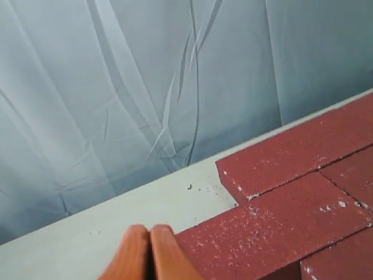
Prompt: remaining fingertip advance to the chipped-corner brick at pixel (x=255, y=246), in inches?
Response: About 11.3 inches

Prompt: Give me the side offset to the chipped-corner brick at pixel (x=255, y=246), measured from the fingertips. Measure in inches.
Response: Right 5.4 inches

